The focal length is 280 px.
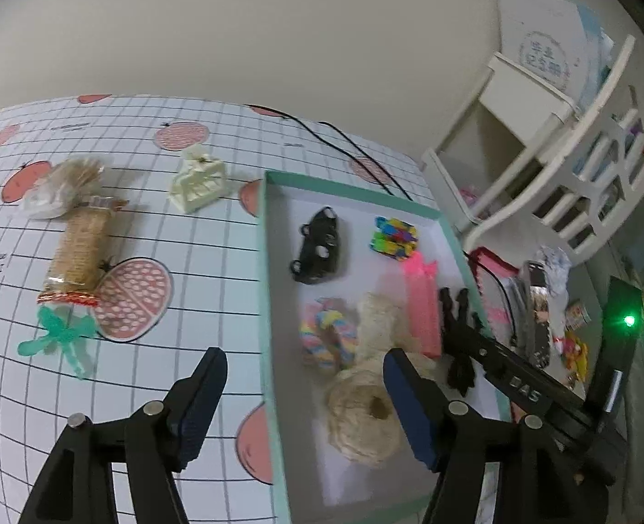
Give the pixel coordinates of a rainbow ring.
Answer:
[328,339]

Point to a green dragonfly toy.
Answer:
[60,339]

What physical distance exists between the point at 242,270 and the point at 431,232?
0.25 m

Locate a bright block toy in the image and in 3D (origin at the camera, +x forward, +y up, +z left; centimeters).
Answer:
(395, 238), at (26.4, 2.3, -7.1)

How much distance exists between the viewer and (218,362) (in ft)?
0.31

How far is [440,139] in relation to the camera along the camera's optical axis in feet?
1.71

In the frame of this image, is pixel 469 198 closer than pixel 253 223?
No

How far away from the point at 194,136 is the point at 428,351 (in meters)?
0.34

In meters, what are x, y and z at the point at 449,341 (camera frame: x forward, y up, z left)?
(0.236, -0.071, -0.121)

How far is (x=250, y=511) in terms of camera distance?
4.66 inches

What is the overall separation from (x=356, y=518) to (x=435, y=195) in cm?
54.1

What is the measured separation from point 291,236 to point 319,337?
0.356 feet

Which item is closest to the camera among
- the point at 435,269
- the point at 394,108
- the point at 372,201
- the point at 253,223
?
the point at 253,223

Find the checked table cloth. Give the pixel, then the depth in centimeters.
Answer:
(195,286), 19.3 centimeters

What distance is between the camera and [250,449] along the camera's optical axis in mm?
145

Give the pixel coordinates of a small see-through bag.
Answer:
[62, 188]

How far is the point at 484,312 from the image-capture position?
0.862 feet

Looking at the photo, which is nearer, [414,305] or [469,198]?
[414,305]

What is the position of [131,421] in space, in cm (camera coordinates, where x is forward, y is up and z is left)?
(5.6, -4.4, 5.4)

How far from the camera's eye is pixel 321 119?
1.582ft

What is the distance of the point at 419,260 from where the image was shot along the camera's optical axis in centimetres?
26.5

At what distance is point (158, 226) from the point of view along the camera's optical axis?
0.678 feet

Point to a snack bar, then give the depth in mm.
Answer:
(78,252), 141 mm
